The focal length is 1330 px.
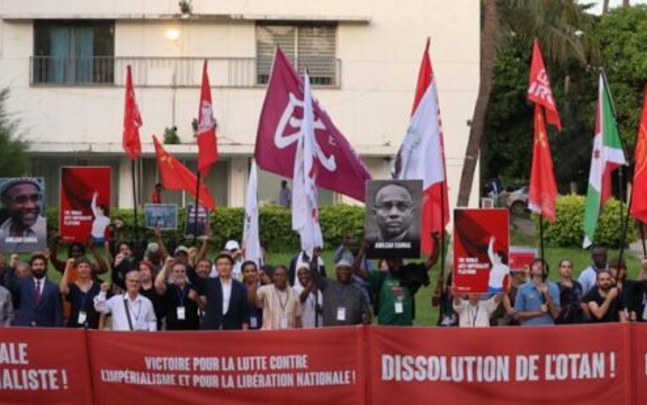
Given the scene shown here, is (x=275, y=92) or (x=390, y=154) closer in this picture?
(x=275, y=92)

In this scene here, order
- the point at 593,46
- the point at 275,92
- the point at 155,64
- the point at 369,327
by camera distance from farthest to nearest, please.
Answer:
the point at 593,46, the point at 155,64, the point at 275,92, the point at 369,327

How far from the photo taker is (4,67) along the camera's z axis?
32.9 metres

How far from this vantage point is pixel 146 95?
3297 cm

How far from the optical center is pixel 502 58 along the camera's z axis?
1922 inches

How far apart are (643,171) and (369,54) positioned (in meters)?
19.2

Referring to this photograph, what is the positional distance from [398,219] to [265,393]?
2.37 metres

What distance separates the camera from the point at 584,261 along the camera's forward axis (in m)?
28.8

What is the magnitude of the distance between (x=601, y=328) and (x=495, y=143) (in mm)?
37848

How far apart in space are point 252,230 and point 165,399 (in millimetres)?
3012

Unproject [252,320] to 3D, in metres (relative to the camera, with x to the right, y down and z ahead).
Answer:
(-0.70, 1.16, 13.11)

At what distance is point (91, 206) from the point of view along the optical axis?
52.8ft

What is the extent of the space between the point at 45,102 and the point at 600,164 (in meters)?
20.4

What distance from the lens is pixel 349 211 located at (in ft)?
103

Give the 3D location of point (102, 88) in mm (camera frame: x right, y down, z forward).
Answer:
(-5525, -2855, 33049)

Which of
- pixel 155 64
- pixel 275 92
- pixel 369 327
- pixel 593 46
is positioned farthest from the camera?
pixel 593 46

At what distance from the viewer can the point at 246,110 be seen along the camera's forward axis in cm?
3313

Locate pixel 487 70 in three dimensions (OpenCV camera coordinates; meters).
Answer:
(3.26, -2.65, 26.95)

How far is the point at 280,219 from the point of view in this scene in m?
30.8

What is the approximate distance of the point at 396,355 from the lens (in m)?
12.3

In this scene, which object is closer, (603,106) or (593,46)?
(603,106)

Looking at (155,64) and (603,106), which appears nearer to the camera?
(603,106)

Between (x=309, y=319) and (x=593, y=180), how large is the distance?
4205 mm
